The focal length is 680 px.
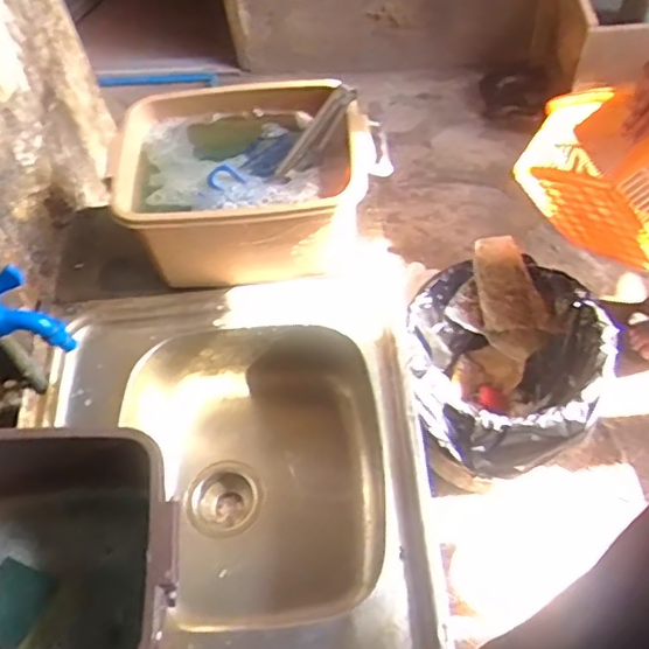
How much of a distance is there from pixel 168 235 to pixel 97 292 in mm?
199

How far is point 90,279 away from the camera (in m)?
1.023

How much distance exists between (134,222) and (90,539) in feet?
1.254

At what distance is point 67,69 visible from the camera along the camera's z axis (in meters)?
1.124

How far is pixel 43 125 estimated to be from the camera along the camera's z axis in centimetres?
101.3

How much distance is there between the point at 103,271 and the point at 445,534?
868 mm

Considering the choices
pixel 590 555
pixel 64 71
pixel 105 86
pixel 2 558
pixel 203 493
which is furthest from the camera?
pixel 105 86

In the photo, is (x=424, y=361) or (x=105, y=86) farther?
(x=105, y=86)

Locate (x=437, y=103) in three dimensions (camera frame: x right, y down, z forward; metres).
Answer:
(0.335, -0.658, 2.035)

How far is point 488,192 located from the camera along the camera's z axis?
1.868 metres

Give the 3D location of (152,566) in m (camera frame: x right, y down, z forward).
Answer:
(-0.153, 0.216, 0.609)

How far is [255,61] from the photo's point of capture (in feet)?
6.872

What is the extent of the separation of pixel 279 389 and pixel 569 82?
61.40 inches

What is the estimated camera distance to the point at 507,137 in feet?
6.427

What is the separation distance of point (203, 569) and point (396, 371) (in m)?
0.401

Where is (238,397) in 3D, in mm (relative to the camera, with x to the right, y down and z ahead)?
(-132, 113, 1056)

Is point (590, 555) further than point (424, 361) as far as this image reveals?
Yes

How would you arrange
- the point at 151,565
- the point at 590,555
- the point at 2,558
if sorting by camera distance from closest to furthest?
1. the point at 151,565
2. the point at 2,558
3. the point at 590,555

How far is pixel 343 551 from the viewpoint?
1.007 metres

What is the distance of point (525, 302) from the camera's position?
135.7 centimetres

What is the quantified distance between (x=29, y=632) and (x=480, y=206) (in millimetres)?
1504

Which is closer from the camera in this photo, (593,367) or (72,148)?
(72,148)

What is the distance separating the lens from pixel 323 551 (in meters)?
1.006
